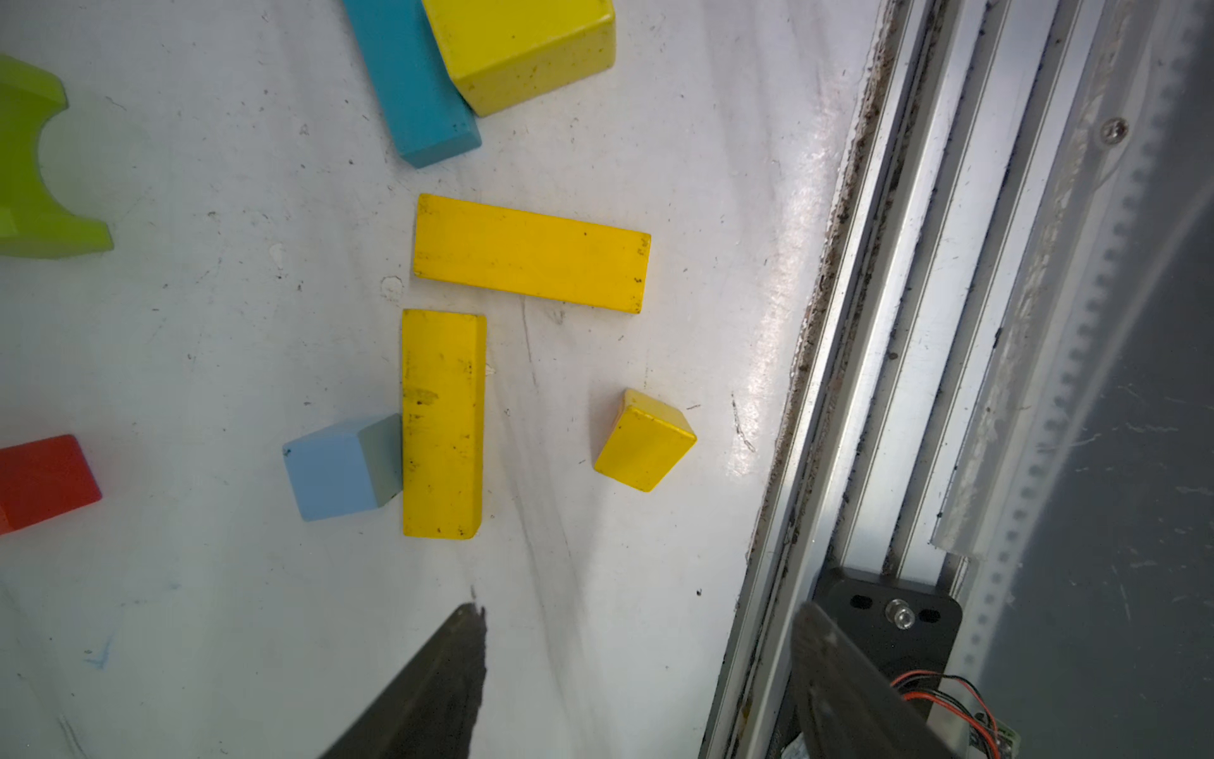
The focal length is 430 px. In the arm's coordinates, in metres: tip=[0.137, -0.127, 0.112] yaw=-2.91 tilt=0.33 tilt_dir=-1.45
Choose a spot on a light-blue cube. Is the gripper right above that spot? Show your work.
Light-blue cube: pixel (342, 470)
Spot straight below the gripper: (618, 482)
Gap right in the picture ~ -0.103 m
Gap up in the picture ~ 0.011 m
Picture right, in the arm's axes = (cos(yaw), sin(yaw)) = (cos(-2.91), sin(-2.91)) = (-0.973, -0.230)
Picture up, in the arm's axes = (-sin(yaw), cos(yaw)) = (0.230, -0.973)
Move = gap right * picture right + gap up * picture up = -0.103 * (-0.973, -0.230) + 0.011 * (0.230, -0.973) = (0.103, 0.013) m
Target = tip + move = (0.137, -0.127) + (0.103, 0.013) = (0.240, -0.114) m
Distance to move = sqrt(0.103**2 + 0.013**2) = 0.104 m
Lined up (within 0.02 m)? 0.104 >= 0.02, so no
